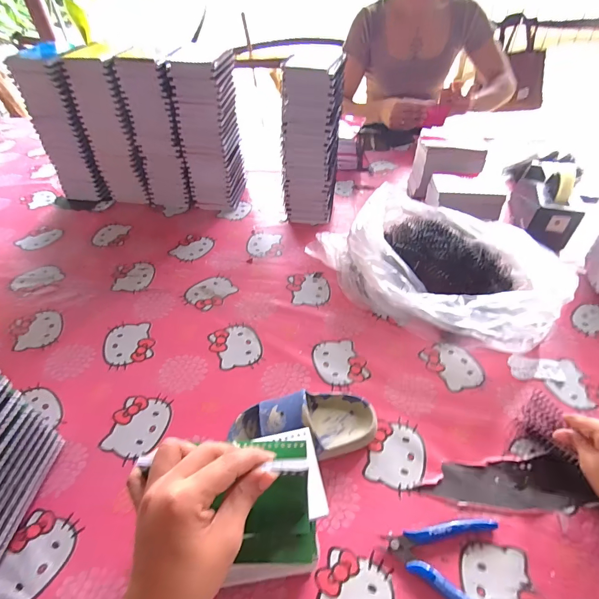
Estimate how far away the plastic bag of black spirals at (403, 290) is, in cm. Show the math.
Edges: (316, 235), (558, 318)
Physical size parallel to the image plane ≈ 42.5 cm
Apparent size = sqrt((558 - 316)^2 + (318 - 235)^2) = 256 px
Focal length ≈ 360 px
Depth = focal length * physical size / apparent size = 360 * 42.5 / 256 = 59.8 cm
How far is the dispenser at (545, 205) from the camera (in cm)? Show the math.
Edges: (556, 151), (556, 253)
Physical size parallel to the image plane ≈ 20.7 cm
Apparent size = 253 - 151 = 102 px
Depth = focal length * physical size / apparent size = 360 * 20.7 / 102 = 73.1 cm
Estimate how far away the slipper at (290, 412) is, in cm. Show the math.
Edges: (236, 417), (376, 432)
Physical size parallel to the image plane ≈ 16.6 cm
Apparent size = sqrt((376 - 236)^2 + (432 - 417)^2) = 141 px
Depth = focal length * physical size / apparent size = 360 * 16.6 / 141 = 42.4 cm
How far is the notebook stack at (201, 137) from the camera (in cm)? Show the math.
Edges: (199, 46), (214, 209)
Physical size parallel to the image plane ≈ 34.3 cm
Apparent size = sqrt((214 - 199)^2 + (209 - 46)^2) = 164 px
Depth = focal length * physical size / apparent size = 360 * 34.3 / 164 = 75.3 cm
